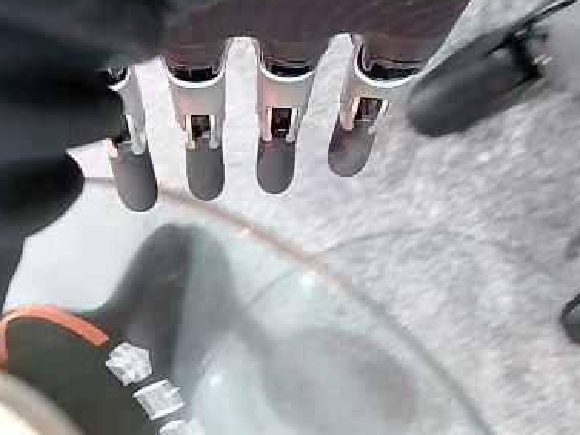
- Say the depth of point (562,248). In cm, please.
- Close to 62.4 cm.
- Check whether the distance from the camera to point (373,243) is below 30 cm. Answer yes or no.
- No
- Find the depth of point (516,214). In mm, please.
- It's about 624 mm away.
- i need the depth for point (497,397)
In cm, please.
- 68.3 cm from the camera.
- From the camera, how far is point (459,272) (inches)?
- Roughly 25.7 in from the viewpoint.
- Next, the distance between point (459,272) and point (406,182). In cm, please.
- Best guess: 13.6 cm.
